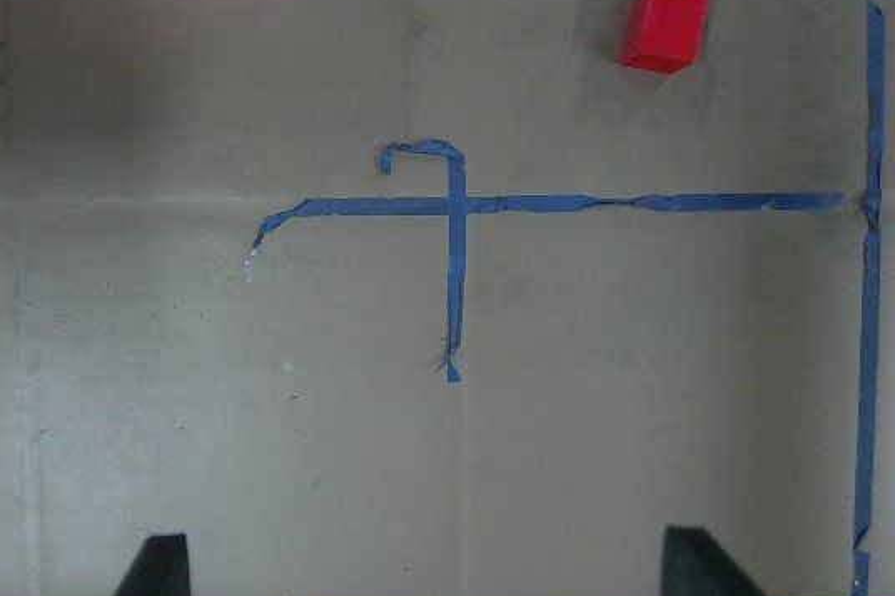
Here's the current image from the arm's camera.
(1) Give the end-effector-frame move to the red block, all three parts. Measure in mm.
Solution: 145 mm right / 148 mm up / 267 mm forward
